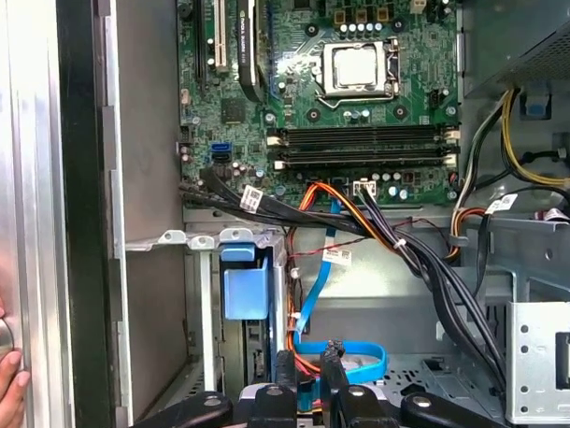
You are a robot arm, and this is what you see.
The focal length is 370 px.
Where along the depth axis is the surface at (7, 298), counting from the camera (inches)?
~14.6in
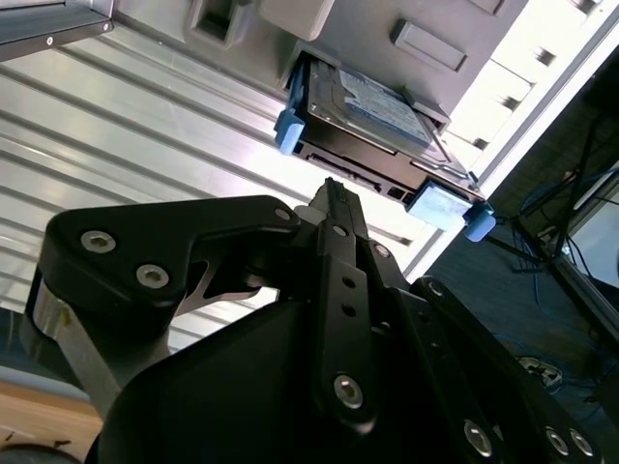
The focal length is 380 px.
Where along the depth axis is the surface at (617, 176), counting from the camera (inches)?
~44.3in
